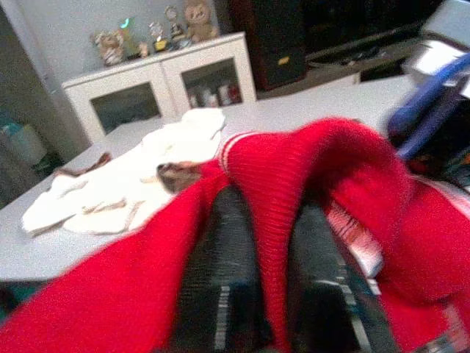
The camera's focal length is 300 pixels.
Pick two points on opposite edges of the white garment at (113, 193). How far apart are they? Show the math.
Physical span ≈ 39.4 cm
Edge pixels: (32, 234), (219, 141)
Span in the image = √((219 - 32)² + (234 - 141)²) = 209 px
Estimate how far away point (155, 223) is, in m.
0.083
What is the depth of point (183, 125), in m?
0.761
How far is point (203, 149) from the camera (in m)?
0.650
